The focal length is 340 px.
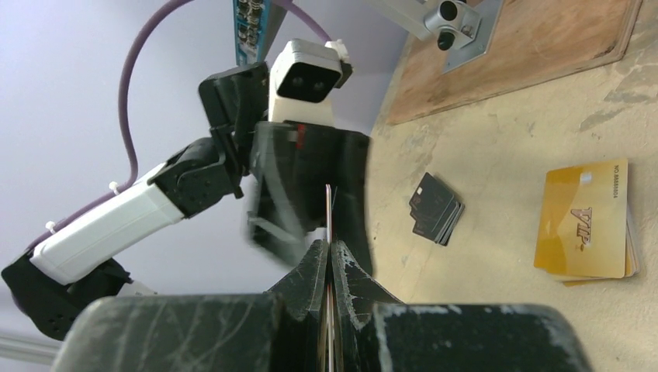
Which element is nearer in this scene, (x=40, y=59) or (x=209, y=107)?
(x=209, y=107)

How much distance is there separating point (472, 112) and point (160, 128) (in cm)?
61.1

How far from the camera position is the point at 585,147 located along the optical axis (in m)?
0.276

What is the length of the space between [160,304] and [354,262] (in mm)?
83

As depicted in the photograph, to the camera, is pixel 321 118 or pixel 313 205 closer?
pixel 313 205

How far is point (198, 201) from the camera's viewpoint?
0.346 m

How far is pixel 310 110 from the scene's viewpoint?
0.279 meters

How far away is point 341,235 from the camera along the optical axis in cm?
26.3

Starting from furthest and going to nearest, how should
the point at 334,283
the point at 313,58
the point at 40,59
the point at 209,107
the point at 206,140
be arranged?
1. the point at 40,59
2. the point at 206,140
3. the point at 209,107
4. the point at 313,58
5. the point at 334,283

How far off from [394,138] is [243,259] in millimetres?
443

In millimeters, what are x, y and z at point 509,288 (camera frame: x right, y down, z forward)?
(155, 87, 298)

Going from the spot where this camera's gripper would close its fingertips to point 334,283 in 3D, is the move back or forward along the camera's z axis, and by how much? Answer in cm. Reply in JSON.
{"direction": "back", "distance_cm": 5.4}

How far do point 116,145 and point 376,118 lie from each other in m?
0.560

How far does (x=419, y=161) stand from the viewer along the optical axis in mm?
530

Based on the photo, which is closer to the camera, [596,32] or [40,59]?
[596,32]

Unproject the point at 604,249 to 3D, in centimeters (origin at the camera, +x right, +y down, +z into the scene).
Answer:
(18.3, 4.0, 22.5)

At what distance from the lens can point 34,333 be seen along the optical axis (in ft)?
2.260

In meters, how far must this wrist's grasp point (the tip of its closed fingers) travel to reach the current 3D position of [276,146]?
0.122

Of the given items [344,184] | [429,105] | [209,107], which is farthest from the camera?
[429,105]

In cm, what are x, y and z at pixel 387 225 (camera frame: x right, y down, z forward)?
(8.6, 5.8, 55.4)

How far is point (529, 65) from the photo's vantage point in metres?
0.352

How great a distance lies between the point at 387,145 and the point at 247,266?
0.429 metres

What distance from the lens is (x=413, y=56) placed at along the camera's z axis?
2.203ft

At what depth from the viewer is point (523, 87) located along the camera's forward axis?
0.367 metres

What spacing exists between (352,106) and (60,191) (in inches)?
25.43

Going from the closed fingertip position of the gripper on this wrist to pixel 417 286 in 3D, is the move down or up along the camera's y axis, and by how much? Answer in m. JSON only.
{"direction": "down", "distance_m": 0.094}

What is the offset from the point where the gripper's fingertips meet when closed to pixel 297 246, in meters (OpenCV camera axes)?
(-0.025, 0.014, 0.095)
